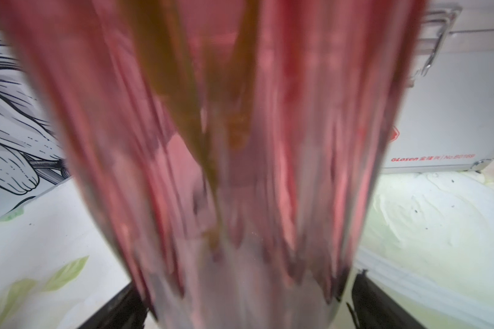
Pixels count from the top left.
[request] The sunflower: how far in front of the fingers, along the direction the hand points?
[reply] 0.154 m
[request] am i left of the sunflower
Yes or no?
[reply] no
